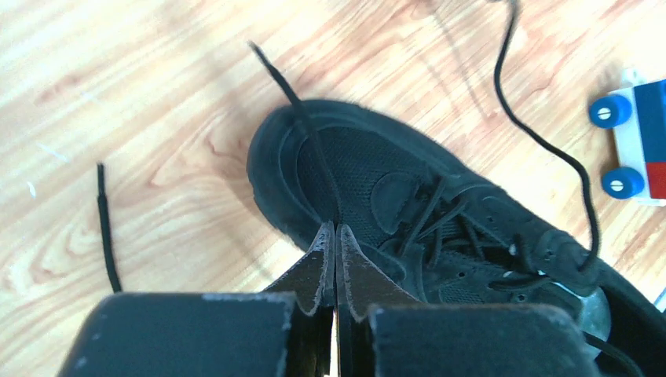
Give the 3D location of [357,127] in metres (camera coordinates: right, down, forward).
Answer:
(0.009, -0.032, 0.172)

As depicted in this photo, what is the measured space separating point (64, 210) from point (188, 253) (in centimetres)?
6.9

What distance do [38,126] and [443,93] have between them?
0.253m

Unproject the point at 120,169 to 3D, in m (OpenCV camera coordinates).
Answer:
(-0.125, -0.013, 0.193)

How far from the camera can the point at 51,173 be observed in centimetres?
18.3

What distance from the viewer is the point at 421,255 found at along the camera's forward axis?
166 millimetres

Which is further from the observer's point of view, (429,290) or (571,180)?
(571,180)

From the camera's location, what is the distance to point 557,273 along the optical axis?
159 mm

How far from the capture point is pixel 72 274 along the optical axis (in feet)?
0.617

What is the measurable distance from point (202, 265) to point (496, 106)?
9.65 inches

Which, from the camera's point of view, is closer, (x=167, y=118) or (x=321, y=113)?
(x=321, y=113)

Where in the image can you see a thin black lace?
(316, 143)

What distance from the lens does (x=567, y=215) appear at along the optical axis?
0.295 metres

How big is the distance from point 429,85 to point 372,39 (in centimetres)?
5.3

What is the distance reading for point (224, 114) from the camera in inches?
8.18

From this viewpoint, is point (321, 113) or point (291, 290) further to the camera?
point (321, 113)

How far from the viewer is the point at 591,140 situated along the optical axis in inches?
11.80

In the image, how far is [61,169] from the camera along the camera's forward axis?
0.184m
